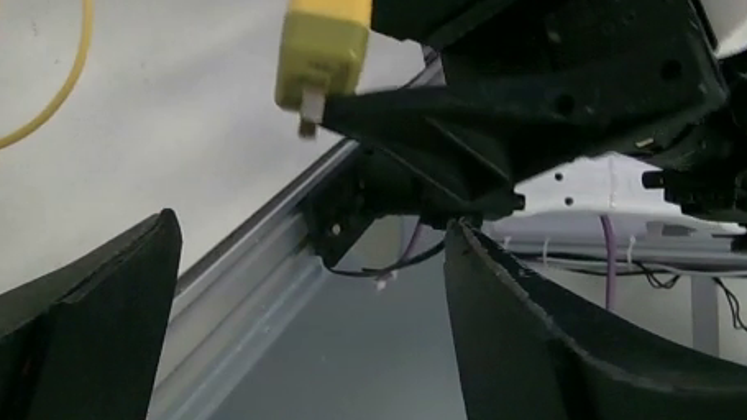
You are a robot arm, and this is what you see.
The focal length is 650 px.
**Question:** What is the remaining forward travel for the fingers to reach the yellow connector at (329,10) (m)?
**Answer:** 0.077 metres

